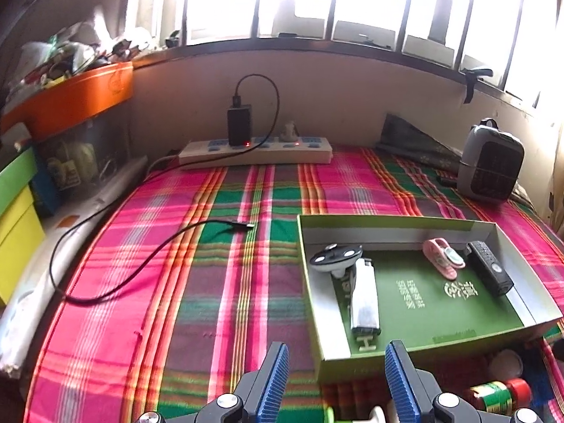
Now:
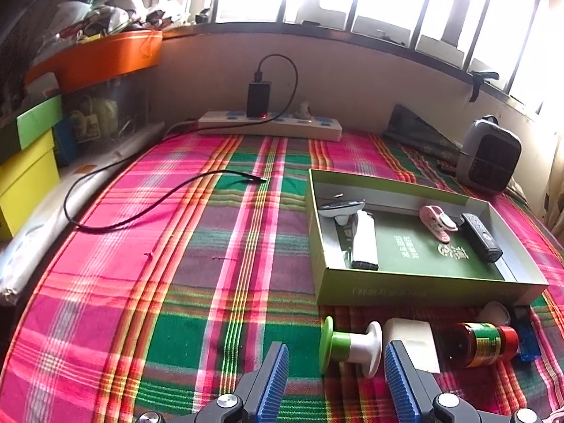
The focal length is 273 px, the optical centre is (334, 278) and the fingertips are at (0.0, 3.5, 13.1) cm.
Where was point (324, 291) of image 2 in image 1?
[324, 374]
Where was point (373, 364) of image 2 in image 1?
out of view
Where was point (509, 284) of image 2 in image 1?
[521, 329]
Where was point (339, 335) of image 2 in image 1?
out of view
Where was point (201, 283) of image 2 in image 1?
[195, 366]
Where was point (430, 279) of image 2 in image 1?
[438, 348]
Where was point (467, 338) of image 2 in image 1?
[476, 402]
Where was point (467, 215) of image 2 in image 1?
[473, 243]
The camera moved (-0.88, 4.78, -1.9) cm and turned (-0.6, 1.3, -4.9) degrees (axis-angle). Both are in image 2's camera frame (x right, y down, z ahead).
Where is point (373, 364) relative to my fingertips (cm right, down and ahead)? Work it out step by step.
In image 1: out of view, so can't triangulate
Estimated depth ≈ 14.5 cm
Right of the camera ≈ 2.2 cm
Down from the camera ≈ 4.8 cm
Offset = (right, down, depth) - fingertips = (2.2, 4.8, 14.5) - (0.0, 3.5, 13.1) = (2.2, 1.3, 1.4) cm
Would closing now pinch that exact spot? maybe
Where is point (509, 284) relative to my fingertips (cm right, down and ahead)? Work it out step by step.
In image 1: (521, 329)
Lens distortion: too large to triangulate
Estimated depth ≈ 20.4 cm
Right of the camera ≈ 15.3 cm
Down from the camera ≈ 0.5 cm
Offset = (right, down, depth) - fingertips = (15.3, 0.5, 20.4) - (0.0, 3.5, 13.1) = (15.3, -3.0, 7.3) cm
Would closing now pinch that exact spot? no
